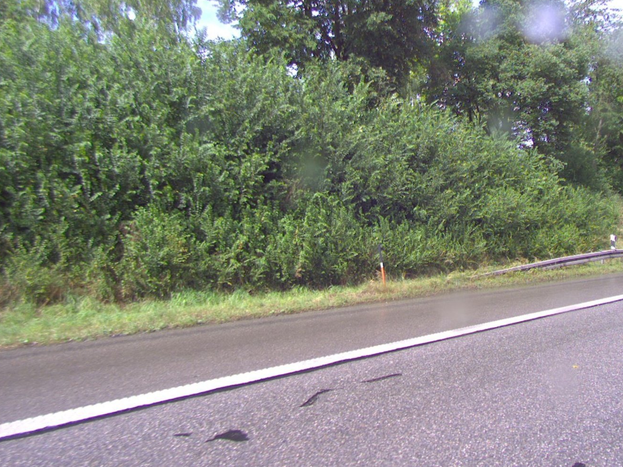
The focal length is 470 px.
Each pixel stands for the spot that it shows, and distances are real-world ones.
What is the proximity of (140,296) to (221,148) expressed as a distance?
12.2ft

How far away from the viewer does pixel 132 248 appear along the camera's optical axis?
32.0 ft

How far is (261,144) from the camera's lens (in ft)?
43.1

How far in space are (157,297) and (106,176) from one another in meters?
2.69

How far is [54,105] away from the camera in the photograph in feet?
36.4

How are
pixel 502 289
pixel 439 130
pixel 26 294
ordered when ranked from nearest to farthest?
pixel 26 294 < pixel 502 289 < pixel 439 130

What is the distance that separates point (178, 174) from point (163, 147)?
1375 millimetres

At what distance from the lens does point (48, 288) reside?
365 inches

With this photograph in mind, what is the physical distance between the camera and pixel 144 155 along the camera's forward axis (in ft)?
38.1

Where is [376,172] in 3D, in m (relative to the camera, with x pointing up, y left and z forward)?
(1.78, -2.01, 14.13)

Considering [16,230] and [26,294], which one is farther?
[16,230]

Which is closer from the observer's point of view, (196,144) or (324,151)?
(196,144)

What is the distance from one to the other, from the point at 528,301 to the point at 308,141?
7.56 m

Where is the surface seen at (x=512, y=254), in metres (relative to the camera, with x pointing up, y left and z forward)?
(-0.80, -8.02, 18.05)

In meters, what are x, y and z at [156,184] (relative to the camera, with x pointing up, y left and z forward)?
(1.04, 3.34, 10.64)

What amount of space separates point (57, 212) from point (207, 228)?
2.88 m

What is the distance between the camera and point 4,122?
9554mm

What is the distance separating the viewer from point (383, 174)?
1518cm

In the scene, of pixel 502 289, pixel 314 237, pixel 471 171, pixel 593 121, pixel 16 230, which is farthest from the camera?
pixel 593 121

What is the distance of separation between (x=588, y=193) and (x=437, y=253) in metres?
15.3

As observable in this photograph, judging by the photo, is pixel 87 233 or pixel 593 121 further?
pixel 593 121

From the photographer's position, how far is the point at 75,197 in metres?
10.3

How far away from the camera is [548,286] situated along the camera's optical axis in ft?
38.7
